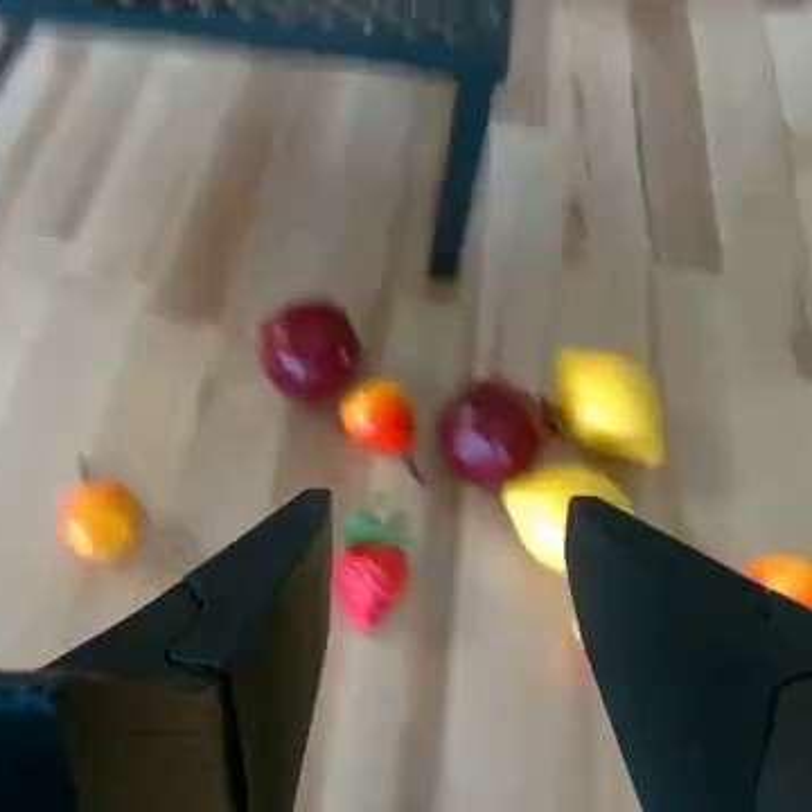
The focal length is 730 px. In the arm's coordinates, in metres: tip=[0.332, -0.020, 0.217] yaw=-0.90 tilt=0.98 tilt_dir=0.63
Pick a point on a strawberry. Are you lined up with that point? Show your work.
Strawberry: pixel (368, 580)
Going straight down, the gripper lands at: (386, 782)
Offset right in the image ≈ -0.008 m
Offset up in the image ≈ 0.067 m
Image right, in the arm's axes = (cos(yaw), sin(yaw)) = (cos(-0.90), sin(-0.90)) = (0.622, -0.783)
Image up, in the arm's axes = (-sin(yaw), cos(yaw)) = (0.783, 0.622)
Move = offset right × image right + offset up × image up = -0.008 × (0.622, -0.783) + 0.067 × (0.783, 0.622) = (0.047, 0.048) m
Goal = tip + move = (0.332, -0.020) + (0.047, 0.048) = (0.379, 0.028) m
Distance to move = √(0.047² + 0.048²) = 0.067 m
Lined up (within 0.02 m)? 0.067 ≥ 0.02, so no
